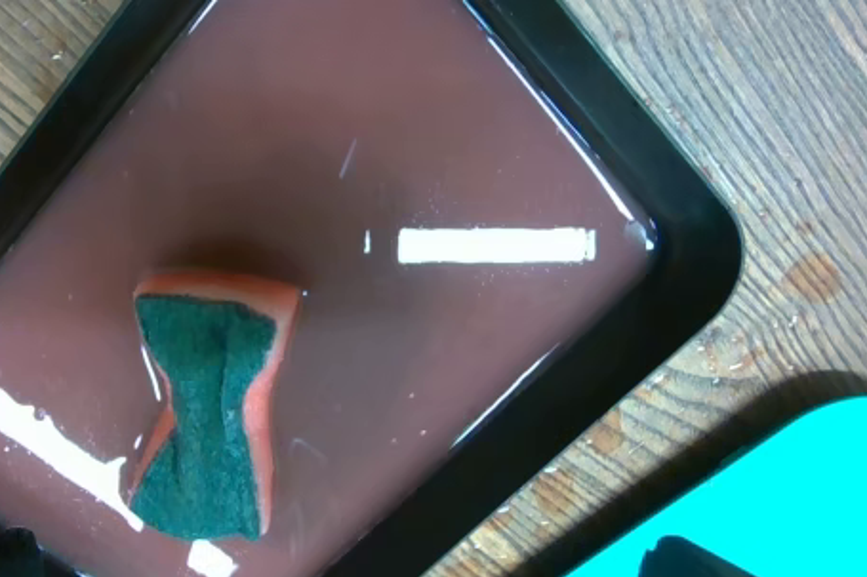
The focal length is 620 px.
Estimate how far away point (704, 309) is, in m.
0.20
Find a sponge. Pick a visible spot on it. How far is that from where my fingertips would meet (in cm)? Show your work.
Where the fingertips would meet: at (338, 564), depth ≈ 9.5 cm
Sponge: at (216, 317), depth ≈ 19.3 cm
Ahead = object depth - fingertip depth = 19.3 - 9.5 = 9.8 cm
Right of the fingertips ≈ -3.9 cm
Down from the fingertips ≈ -4.3 cm
Total distance = sqrt(ahead^2 + right^2 + down^2) = sqrt(9.8^2 + (-3.9)^2 + (-4.3)^2) = 11.4 cm
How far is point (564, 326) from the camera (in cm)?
23.2
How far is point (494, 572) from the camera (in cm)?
27.3
